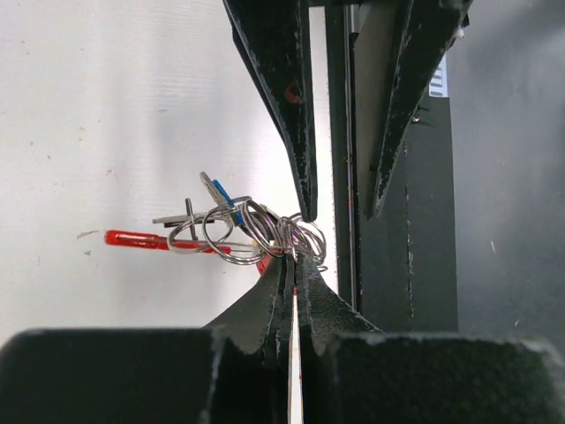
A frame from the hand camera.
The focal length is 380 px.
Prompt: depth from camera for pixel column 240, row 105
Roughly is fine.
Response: That's 15 inches.

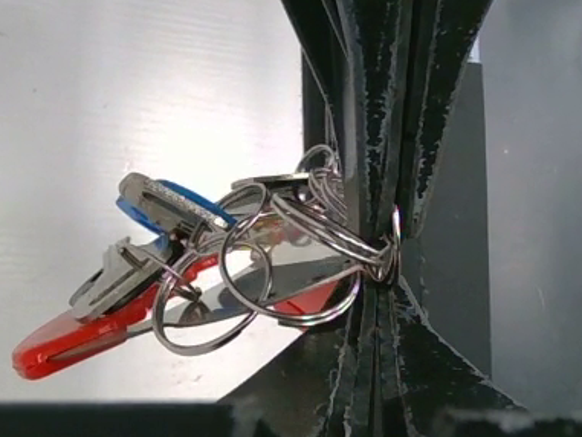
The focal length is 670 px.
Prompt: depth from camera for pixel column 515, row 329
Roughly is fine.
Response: That's 19 inches.

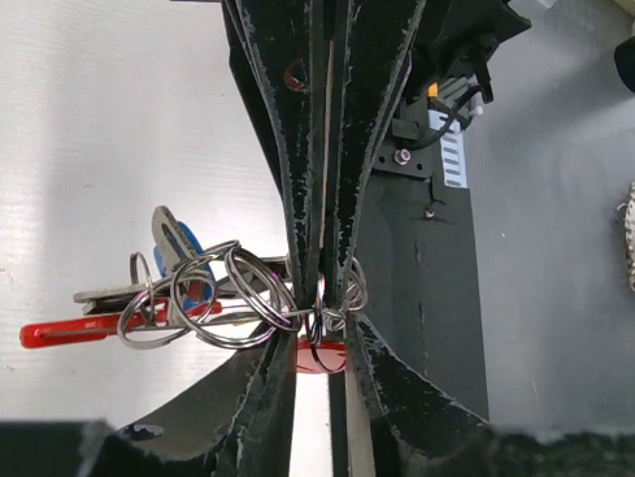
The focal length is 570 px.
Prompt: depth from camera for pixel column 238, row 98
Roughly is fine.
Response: That's 17 inches.

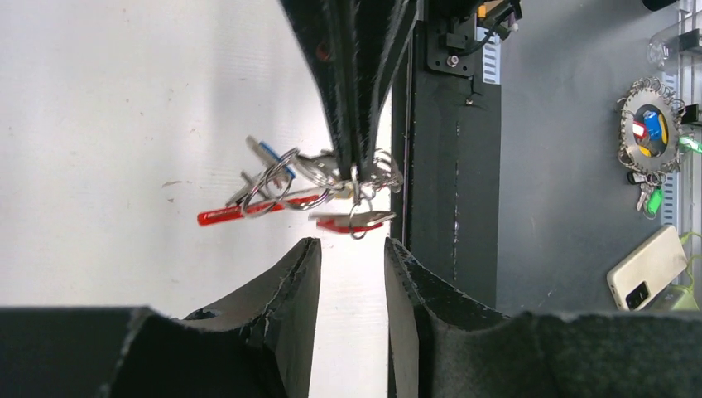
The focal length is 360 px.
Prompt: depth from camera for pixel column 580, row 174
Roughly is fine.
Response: That's 21 inches.

